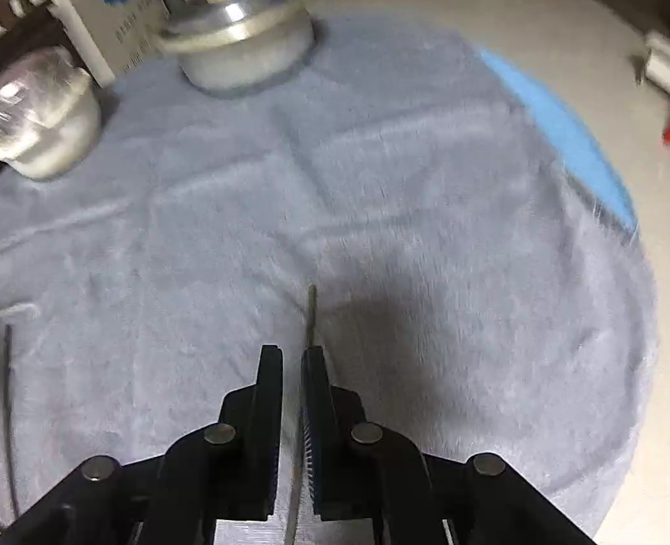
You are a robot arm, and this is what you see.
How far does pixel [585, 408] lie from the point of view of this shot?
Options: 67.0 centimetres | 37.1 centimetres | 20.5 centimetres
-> 20.5 centimetres
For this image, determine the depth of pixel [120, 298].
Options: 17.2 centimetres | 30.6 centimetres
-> 30.6 centimetres
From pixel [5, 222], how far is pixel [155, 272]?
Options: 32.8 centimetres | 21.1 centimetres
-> 32.8 centimetres
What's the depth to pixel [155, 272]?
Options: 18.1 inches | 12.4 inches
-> 12.4 inches
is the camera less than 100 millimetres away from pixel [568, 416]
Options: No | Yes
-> No
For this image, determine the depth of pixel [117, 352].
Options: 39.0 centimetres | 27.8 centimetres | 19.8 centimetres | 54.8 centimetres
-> 27.8 centimetres
